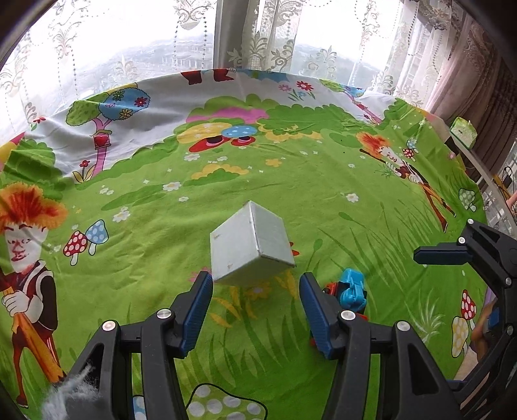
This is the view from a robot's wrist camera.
Stitching this image onto the right end of a panorama, would the cloth @ (128, 178) sit nearer the stitch line than the far edge?
=> Yes
Suppose the image were accidentally flipped left-to-right. On which side of centre would the cloth @ (128, 178) then be, left or right?
=> Right
